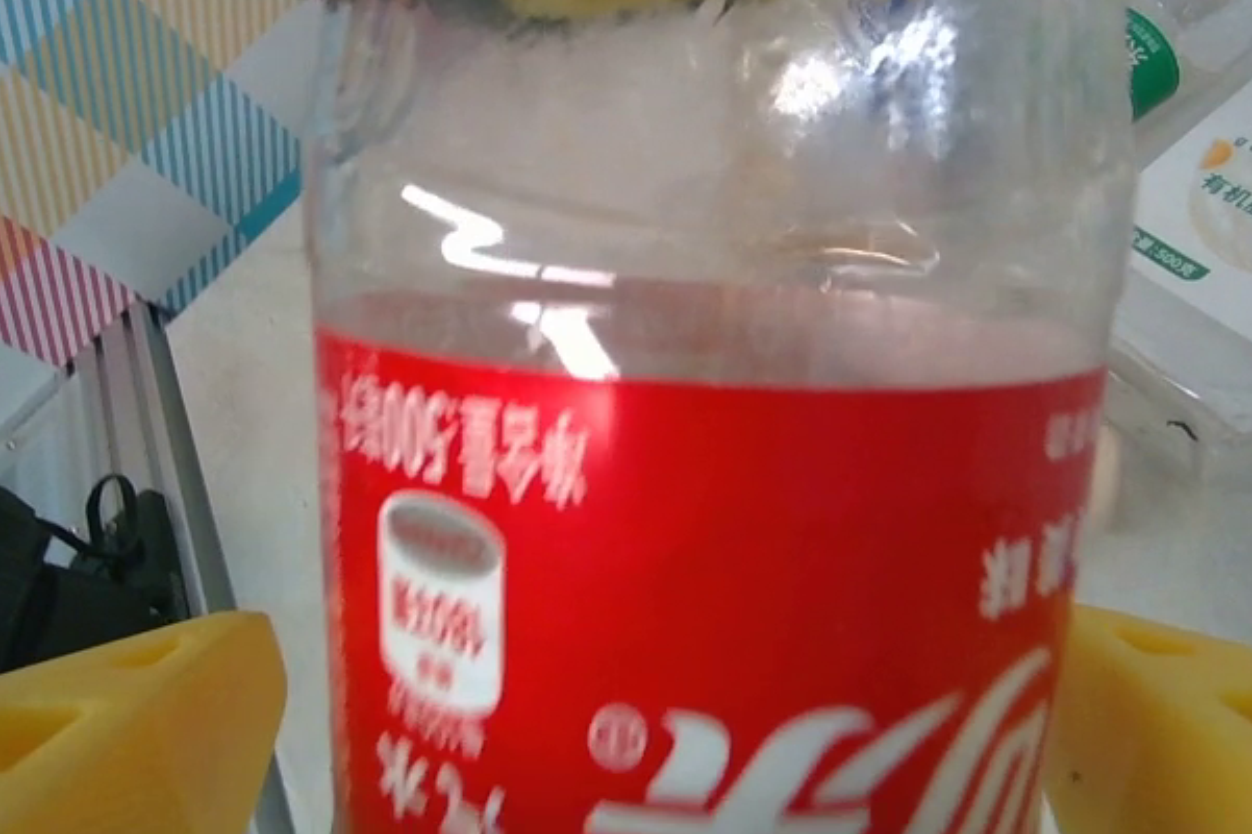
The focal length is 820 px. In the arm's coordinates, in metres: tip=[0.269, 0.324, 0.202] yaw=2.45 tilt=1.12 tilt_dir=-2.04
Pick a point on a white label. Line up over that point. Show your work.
White label: pixel (1221, 203)
Where the gripper would land: (930, 808)
Offset right in the picture: about 0.119 m
Offset up in the picture: about 0.136 m
Picture right, in the arm's axes = (cos(yaw), sin(yaw)) = (cos(2.45), sin(2.45)) = (-0.770, 0.638)
Picture up, in the arm's axes = (-sin(yaw), cos(yaw)) = (-0.638, -0.770)
Move = offset right * picture right + offset up * picture up = 0.119 * (-0.770, 0.638) + 0.136 * (-0.638, -0.770) = (-0.178, -0.029) m
Goal = tip + move = (0.269, 0.324) + (-0.178, -0.029) = (0.091, 0.295) m
Length of the move = sqrt((-0.178)^2 + (-0.029)^2) = 0.180 m
Lined up already (within 0.02 m)? 0.180 >= 0.02, so no
